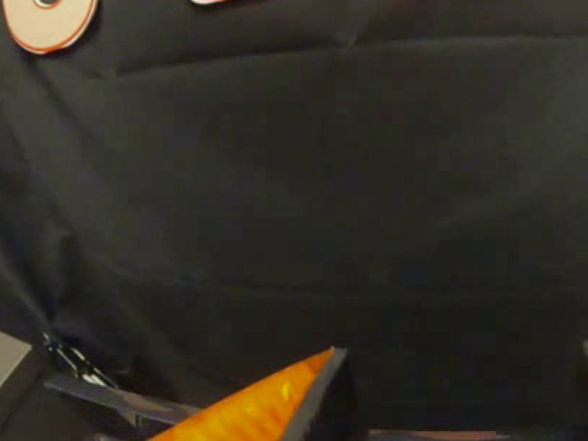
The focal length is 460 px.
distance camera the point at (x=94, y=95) Somewhere near 62.3 centimetres.
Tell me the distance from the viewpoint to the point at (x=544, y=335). The point at (x=544, y=335) sits about 61.6 centimetres away.
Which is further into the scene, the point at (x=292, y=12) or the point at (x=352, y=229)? I'd go with the point at (x=352, y=229).
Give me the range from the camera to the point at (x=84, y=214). The depth is 77.1 centimetres.
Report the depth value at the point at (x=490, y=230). That's 54.1 centimetres.
